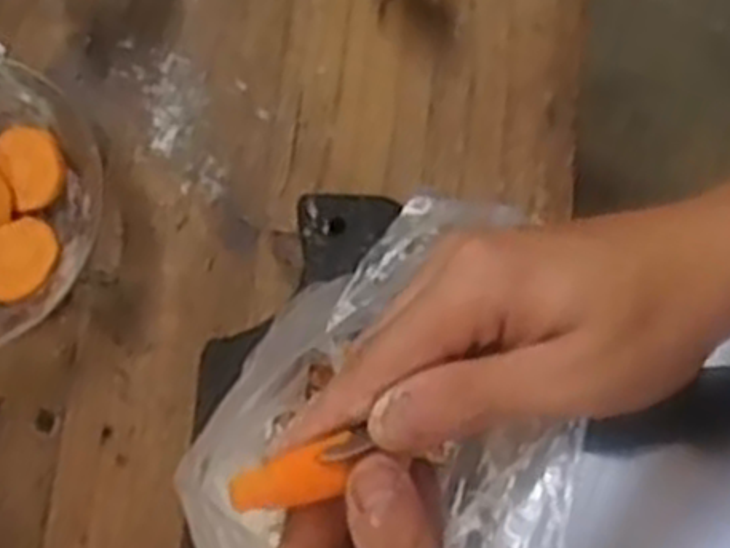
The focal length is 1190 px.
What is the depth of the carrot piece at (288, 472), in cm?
33.4
